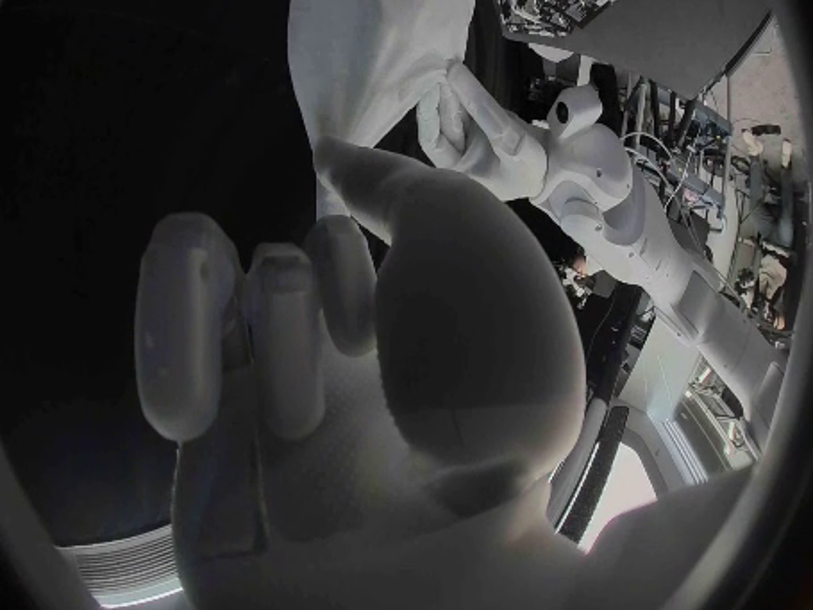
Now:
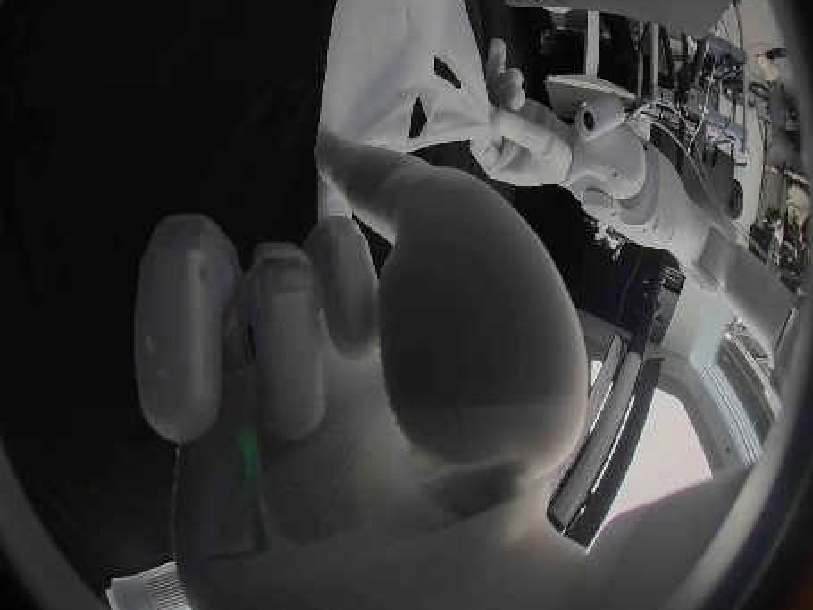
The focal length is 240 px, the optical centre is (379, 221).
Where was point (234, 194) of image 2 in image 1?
[197, 161]
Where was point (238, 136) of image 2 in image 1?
[210, 101]
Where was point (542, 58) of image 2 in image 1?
[528, 103]
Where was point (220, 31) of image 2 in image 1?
out of view
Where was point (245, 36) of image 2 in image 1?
[236, 0]
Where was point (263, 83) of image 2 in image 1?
[245, 52]
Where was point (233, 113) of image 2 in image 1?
[209, 75]
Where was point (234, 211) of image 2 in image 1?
[194, 180]
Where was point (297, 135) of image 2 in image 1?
[272, 115]
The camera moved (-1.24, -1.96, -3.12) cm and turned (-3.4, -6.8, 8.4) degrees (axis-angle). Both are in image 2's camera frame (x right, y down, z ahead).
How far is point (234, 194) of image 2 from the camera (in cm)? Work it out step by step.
Match in image 1: (197, 161)
Lens distortion: too large to triangulate
Estimated depth ≈ 41.6 cm
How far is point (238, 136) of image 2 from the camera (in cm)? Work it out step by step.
Match in image 1: (210, 101)
Lens distortion: too large to triangulate
Estimated depth ≈ 39.6 cm
